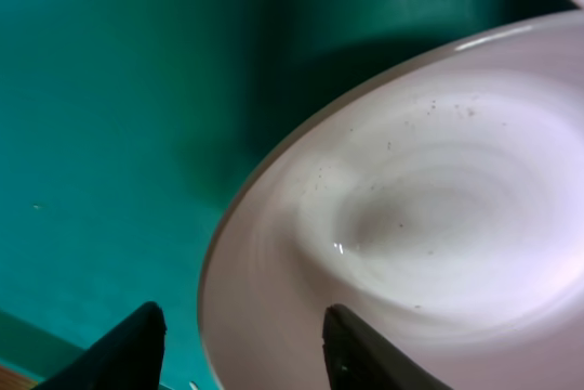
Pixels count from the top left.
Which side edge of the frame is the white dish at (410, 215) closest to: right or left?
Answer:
right
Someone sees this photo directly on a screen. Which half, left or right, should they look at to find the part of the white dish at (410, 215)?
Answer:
right
